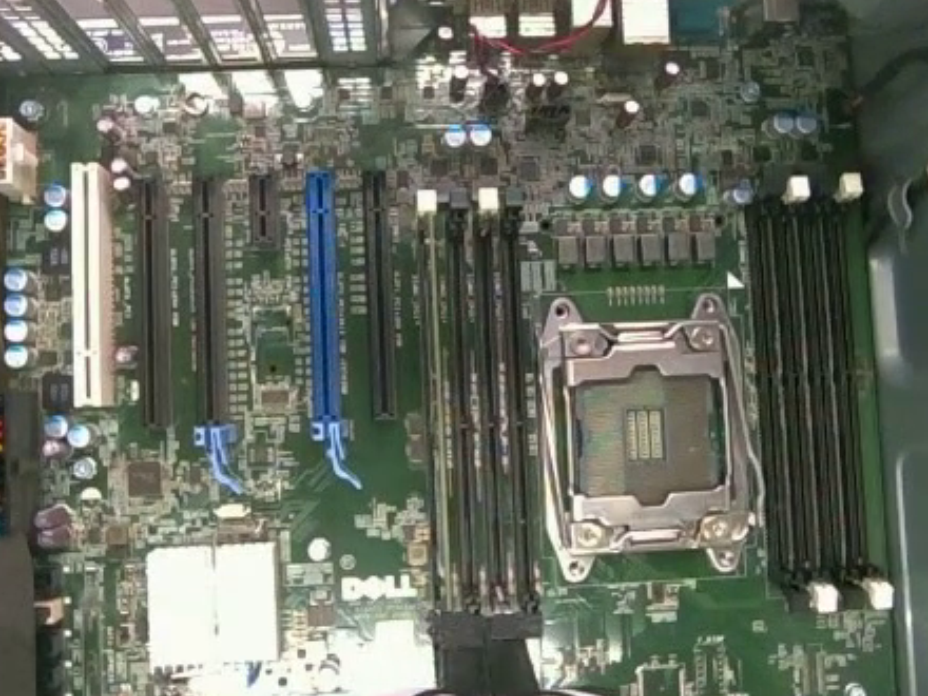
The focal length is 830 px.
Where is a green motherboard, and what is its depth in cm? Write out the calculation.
Pixel: (260, 524)
Edge pixels: (50, 449), (769, 395)
Size in the image = √((769 − 50)² + (449 − 395)²) = 721 px
Real size ≈ 25.9 cm
Depth = focal length × real size / size in the image = 830 × 25.9 / 721 = 29.8 cm
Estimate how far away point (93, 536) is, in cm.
29.4
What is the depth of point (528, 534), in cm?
30.0
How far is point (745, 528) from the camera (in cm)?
30.2
